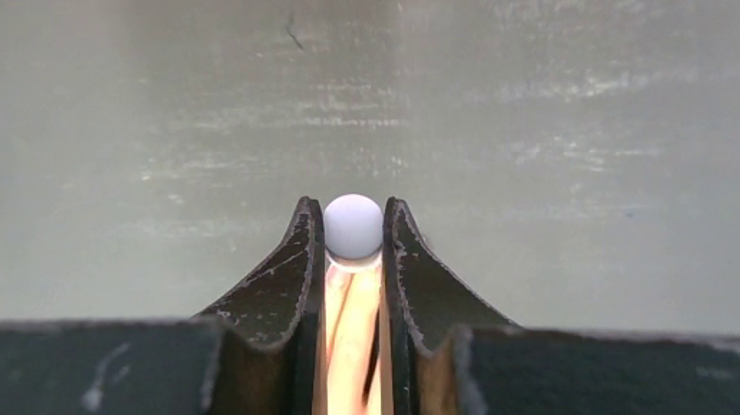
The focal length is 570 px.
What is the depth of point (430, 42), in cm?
23.6
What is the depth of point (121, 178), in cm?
27.5
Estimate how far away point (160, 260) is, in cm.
28.4
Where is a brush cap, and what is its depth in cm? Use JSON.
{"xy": [354, 226], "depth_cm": 12.3}
